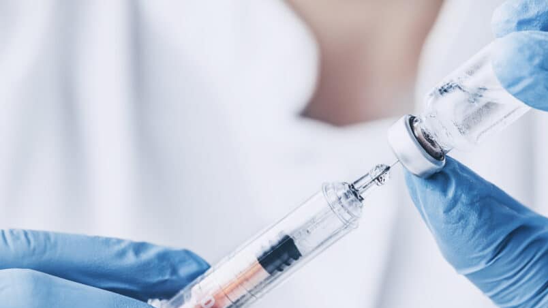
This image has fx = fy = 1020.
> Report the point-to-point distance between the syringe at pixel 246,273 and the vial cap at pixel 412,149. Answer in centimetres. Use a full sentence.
A straight line from the syringe at pixel 246,273 to the vial cap at pixel 412,149 would be 6.2 cm long.
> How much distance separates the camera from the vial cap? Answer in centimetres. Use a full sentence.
In camera coordinates, the vial cap has a depth of 26.7 cm.
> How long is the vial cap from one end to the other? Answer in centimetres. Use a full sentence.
Measured end to end, the vial cap is approximately 1.7 cm.
